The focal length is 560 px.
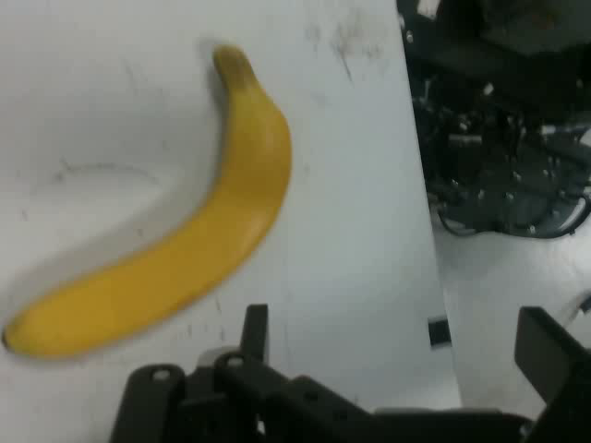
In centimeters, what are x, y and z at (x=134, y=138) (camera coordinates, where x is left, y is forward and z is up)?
(8.2, 28.5, 4.2)

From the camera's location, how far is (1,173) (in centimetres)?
26.6

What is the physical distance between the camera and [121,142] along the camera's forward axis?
283 mm

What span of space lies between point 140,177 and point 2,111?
6.9 centimetres

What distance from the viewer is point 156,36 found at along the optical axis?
28.8 cm

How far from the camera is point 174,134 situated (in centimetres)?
29.2

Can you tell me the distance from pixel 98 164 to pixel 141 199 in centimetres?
2.7

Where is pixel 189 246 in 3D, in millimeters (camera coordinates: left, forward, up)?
(53, 279, -13)

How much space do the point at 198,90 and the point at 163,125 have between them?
2.6 centimetres

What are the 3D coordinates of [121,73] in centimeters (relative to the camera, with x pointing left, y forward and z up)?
(8.8, 28.2, 7.4)

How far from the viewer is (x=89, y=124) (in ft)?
0.911

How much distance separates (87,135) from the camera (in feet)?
0.911

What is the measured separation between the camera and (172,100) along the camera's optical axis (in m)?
0.291

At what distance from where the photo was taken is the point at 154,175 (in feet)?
0.948

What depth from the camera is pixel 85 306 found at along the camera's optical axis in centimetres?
26.4
